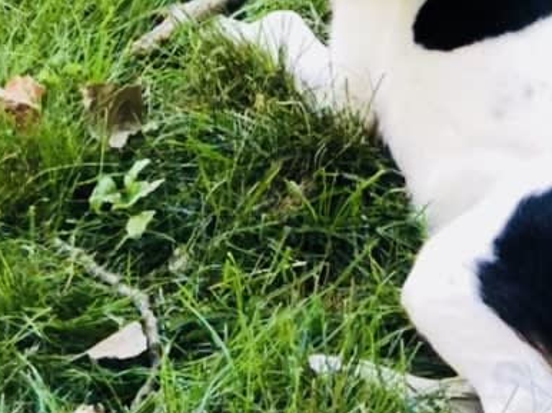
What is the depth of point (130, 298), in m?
2.223
